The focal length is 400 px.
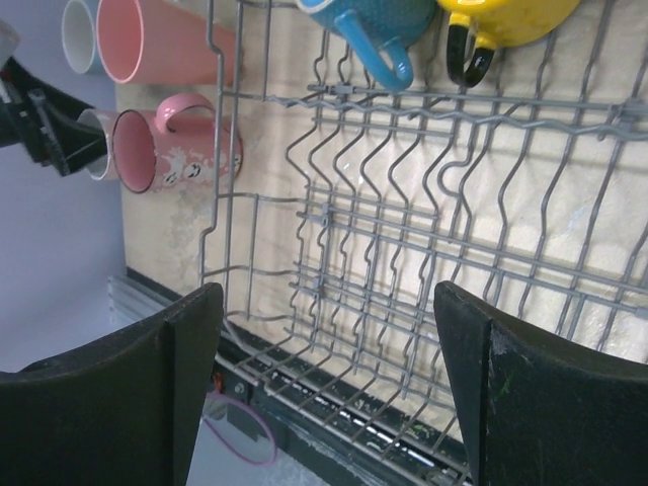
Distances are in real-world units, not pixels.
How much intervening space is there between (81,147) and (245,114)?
191mm

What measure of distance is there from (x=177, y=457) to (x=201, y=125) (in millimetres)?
393

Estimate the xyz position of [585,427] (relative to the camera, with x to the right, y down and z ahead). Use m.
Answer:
(0.040, 0.028, 0.061)

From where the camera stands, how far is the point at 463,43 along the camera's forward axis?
0.807 feet

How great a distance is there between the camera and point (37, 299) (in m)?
0.658

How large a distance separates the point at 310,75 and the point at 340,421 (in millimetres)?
388

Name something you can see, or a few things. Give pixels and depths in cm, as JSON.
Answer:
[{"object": "small blue handled mug", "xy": [370, 24], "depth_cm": 28.0}, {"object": "black handle", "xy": [458, 49], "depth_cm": 24.9}]

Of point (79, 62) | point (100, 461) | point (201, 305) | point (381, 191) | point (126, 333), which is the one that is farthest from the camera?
point (79, 62)

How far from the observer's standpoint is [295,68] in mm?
415

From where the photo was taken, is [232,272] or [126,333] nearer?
[126,333]

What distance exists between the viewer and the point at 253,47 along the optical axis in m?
0.445

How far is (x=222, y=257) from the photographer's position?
1.801ft

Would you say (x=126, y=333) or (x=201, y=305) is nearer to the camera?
(x=126, y=333)

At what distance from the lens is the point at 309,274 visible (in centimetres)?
45.8

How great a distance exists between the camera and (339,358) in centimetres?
45.3

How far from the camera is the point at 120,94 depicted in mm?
629

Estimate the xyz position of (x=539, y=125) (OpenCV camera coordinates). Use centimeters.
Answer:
(15.4, -9.1, 29.0)

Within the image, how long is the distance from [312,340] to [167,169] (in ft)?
0.809
